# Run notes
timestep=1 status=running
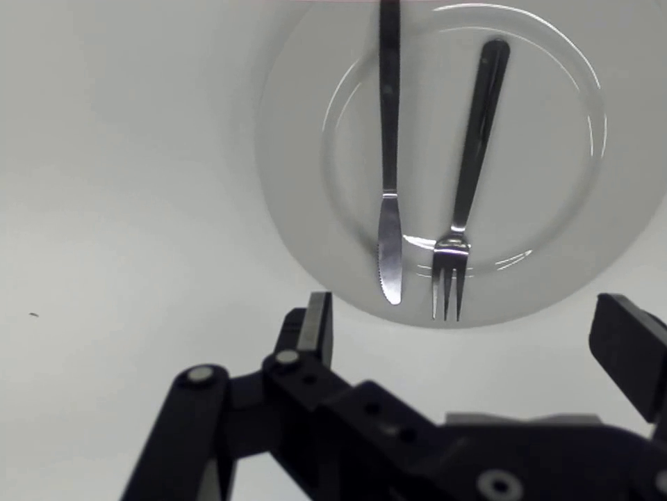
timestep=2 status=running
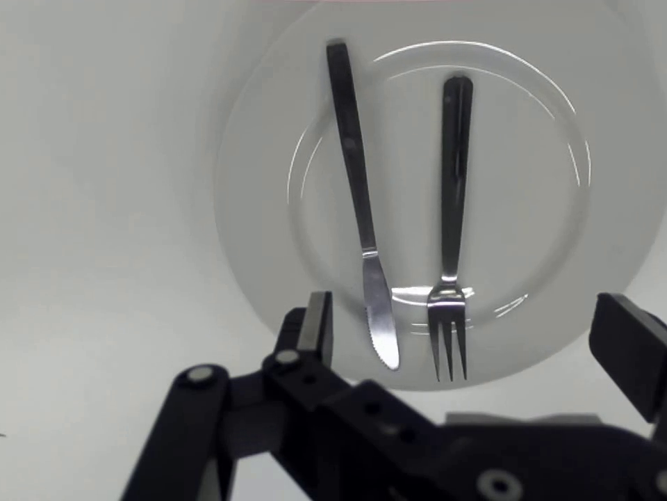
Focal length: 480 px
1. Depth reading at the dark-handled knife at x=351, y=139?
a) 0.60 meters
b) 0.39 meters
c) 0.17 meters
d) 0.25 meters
d
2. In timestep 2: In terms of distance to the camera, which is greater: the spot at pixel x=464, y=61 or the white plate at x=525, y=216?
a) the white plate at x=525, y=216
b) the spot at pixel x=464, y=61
a
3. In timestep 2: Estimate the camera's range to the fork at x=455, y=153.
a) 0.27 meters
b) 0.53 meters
a
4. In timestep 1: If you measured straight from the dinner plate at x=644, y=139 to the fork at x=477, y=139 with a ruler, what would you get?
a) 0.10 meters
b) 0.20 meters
a
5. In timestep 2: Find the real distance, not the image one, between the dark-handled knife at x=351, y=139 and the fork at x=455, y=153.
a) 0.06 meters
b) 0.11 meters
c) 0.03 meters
a
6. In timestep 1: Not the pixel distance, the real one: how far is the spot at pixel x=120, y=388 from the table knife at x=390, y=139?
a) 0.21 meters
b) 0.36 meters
b
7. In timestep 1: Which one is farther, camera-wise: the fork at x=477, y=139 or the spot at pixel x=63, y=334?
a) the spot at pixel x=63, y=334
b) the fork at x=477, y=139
a
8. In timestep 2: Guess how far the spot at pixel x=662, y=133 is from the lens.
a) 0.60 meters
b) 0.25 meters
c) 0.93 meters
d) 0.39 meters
b
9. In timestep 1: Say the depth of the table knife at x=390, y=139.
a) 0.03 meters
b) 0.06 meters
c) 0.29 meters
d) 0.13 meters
c
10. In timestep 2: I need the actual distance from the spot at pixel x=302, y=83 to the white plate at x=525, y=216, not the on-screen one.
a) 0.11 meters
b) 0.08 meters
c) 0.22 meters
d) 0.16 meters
d
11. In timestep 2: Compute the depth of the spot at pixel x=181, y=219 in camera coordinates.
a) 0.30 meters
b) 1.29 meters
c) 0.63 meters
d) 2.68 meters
a
